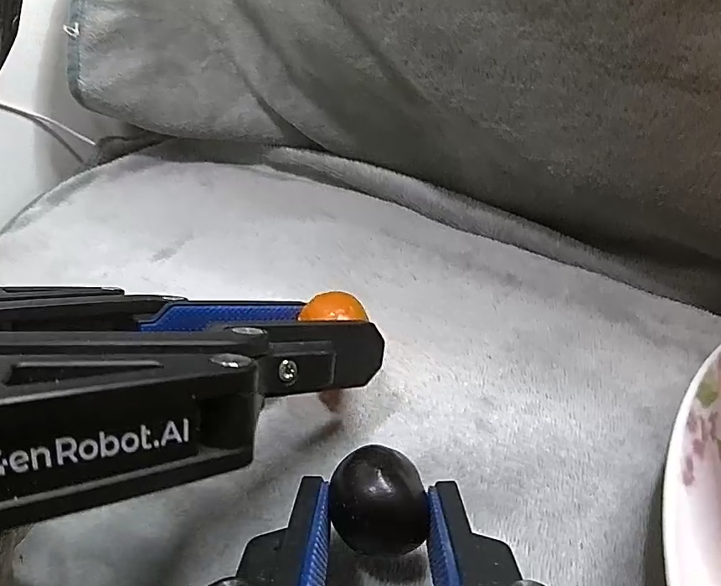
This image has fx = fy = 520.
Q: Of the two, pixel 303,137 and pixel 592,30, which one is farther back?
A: pixel 303,137
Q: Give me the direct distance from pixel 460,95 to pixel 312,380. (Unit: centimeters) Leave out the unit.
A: 13.8
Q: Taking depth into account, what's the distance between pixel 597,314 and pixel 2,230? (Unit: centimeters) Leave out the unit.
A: 39.0
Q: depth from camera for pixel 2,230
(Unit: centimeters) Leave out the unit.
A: 32.1
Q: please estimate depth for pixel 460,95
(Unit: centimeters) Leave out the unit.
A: 19.9
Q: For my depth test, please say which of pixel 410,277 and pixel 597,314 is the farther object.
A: pixel 410,277
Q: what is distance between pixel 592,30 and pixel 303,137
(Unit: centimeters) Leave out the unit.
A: 18.1
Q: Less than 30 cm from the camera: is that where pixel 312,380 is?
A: Yes
